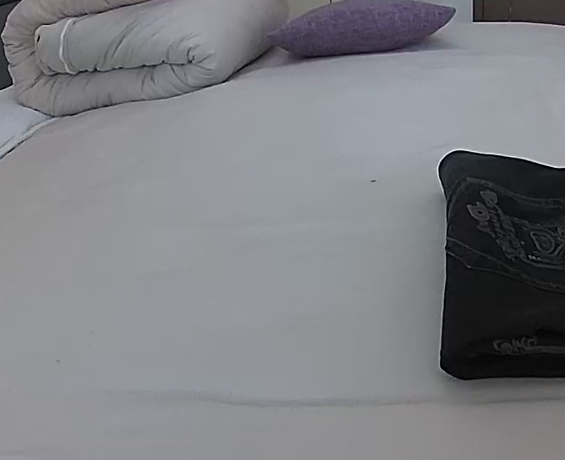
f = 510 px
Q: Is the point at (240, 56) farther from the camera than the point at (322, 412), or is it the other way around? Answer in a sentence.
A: That would be the point at (240, 56).
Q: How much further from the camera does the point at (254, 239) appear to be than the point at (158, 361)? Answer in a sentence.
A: It's 13.1 cm farther away.
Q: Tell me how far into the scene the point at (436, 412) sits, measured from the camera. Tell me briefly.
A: Approximately 28.0 cm.
